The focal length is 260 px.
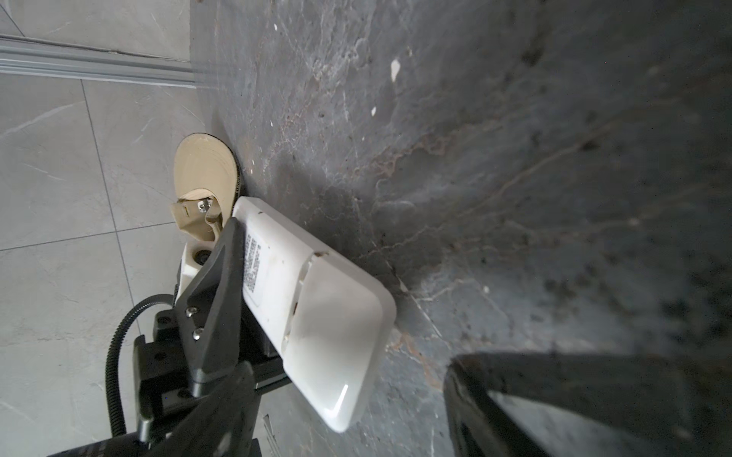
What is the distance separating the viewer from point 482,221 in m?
0.075

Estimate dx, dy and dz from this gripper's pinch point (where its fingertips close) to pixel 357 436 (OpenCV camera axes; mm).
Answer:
(6, 83, 81)

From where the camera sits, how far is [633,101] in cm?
4.7

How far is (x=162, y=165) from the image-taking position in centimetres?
51.8

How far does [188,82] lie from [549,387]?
2.296 ft

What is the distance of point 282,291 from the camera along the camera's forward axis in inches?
4.68

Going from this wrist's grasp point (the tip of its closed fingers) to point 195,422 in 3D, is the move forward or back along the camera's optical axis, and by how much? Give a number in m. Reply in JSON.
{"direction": "back", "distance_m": 0.030}

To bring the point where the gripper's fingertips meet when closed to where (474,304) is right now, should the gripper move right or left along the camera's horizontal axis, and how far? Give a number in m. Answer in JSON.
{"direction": "right", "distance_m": 0.041}

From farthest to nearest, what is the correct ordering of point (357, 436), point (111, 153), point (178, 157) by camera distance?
point (111, 153), point (178, 157), point (357, 436)

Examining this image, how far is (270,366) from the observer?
0.516 ft

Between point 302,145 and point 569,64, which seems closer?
point 569,64

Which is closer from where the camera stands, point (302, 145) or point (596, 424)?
point (596, 424)

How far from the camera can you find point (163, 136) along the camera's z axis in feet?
1.719

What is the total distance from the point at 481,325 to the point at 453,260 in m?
0.021

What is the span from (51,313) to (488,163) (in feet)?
2.142

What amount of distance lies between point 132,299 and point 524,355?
2.015 feet

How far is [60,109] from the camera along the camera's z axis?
0.448m

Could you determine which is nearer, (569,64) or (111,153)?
(569,64)

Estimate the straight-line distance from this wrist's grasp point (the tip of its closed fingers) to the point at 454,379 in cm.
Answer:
3.8

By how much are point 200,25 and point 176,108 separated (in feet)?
0.860

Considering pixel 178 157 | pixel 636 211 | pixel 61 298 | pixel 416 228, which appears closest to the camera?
pixel 636 211

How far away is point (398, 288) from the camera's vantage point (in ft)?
0.364

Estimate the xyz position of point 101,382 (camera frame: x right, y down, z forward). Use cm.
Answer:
(-43.4, 25.1, 44.5)

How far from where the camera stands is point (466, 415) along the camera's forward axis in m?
0.080

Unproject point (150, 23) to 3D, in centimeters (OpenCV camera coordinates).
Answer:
(-33.4, -32.4, 42.7)

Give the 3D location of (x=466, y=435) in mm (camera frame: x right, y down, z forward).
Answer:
(37, 61, 81)

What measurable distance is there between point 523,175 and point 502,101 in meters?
0.018
